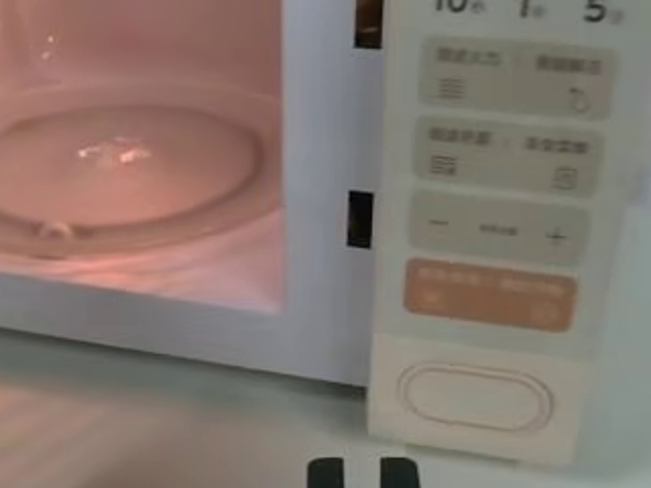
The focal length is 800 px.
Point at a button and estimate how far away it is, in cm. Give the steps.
Pixel: (497, 228)
Endpoints: (409, 219), (585, 238)
Apparent size = sqrt((585 - 409)^2 + (238 - 219)^2) = 177 px
Physical size ≈ 5.8 cm
Distance from the camera = focal length * physical size / apparent size = 800 * 5.8 / 177 = 26.2 cm
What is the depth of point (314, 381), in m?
0.37
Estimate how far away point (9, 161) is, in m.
0.46
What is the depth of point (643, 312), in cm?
42.7
